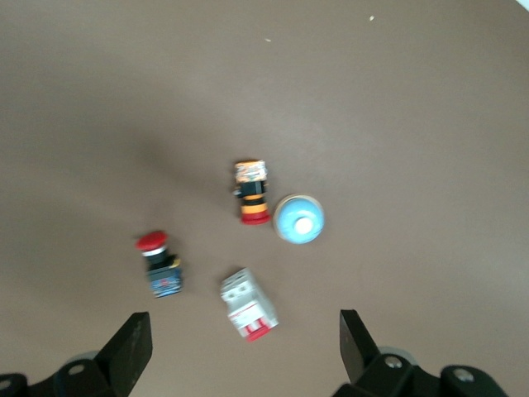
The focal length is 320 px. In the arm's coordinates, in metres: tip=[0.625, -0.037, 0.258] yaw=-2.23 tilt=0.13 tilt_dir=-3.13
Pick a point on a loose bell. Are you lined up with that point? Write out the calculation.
Loose bell: at (298, 220)
Spot straight below the gripper: (239, 202)
Offset right in the picture ≈ 0.071 m
Offset up in the picture ≈ -0.015 m
Picture right, in the arm's axes = (cos(yaw), sin(yaw)) = (cos(-2.23), sin(-2.23)) = (-0.612, -0.790)
Picture up, in the arm's axes = (-sin(yaw), cos(yaw)) = (0.790, -0.612)
Move = offset right × picture right + offset up × picture up = 0.071 × (-0.612, -0.790) + (-0.015) × (0.790, -0.612) = (-0.055, -0.047) m
Goal = tip + move = (0.625, -0.037) + (-0.055, -0.047) = (0.570, -0.084) m
Distance to move = √((-0.055)² + (-0.047)²) = 0.072 m
Lined up (within 0.02 m)? 0.072 ≥ 0.02, so no
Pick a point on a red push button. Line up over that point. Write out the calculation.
Red push button: at (159, 265)
Spot straight below the gripper: (239, 202)
Offset right in the picture ≈ -0.102 m
Offset up in the picture ≈ -0.071 m
Picture right, in the arm's axes = (cos(yaw), sin(yaw)) = (cos(-2.23), sin(-2.23)) = (-0.612, -0.790)
Picture up, in the arm's axes = (-sin(yaw), cos(yaw)) = (0.790, -0.612)
Move = offset right × picture right + offset up × picture up = -0.102 × (-0.612, -0.790) + (-0.071) × (0.790, -0.612) = (0.006, 0.124) m
Goal = tip + move = (0.625, -0.037) + (0.006, 0.124) = (0.631, 0.087) m
Distance to move = √(0.006² + 0.124²) = 0.124 m
Lined up before the move (within 0.02 m)? 0.124 ≥ 0.02, so no
